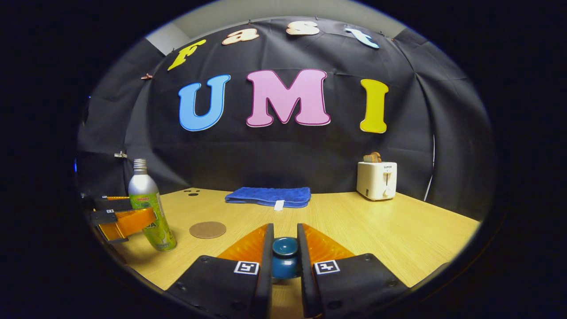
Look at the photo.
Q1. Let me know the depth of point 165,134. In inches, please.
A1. I'd estimate 24.5 inches.

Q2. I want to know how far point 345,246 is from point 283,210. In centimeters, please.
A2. Best guess: 29.7 centimeters.

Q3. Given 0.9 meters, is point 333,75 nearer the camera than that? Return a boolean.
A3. True

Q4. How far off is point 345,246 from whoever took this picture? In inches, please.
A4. 9.1 inches from the camera.

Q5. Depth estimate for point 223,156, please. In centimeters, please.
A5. Roughly 68.1 centimeters from the viewpoint.

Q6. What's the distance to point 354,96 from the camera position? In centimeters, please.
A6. 56.2 centimeters or so.

